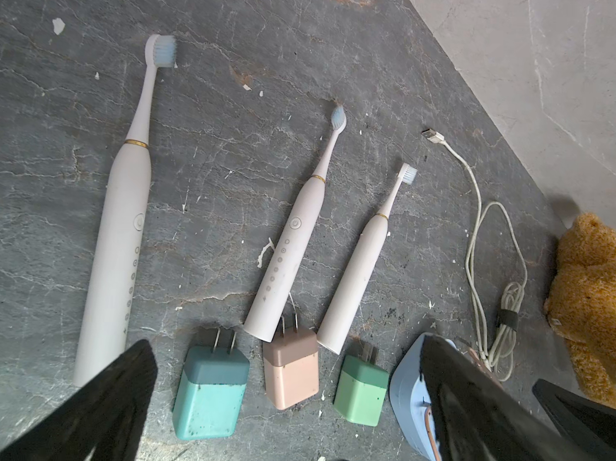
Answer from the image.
Query: gripper aperture needed for the green charger at (364, 379)? [inches]
Result: 1.8 inches
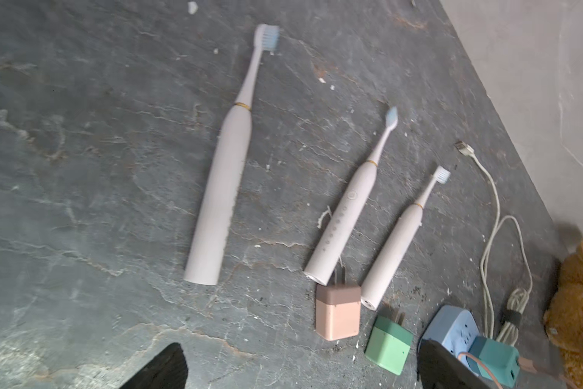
Query: gripper aperture needed for the teal charger block at (389, 343)? [inches]
Result: 1.8 inches
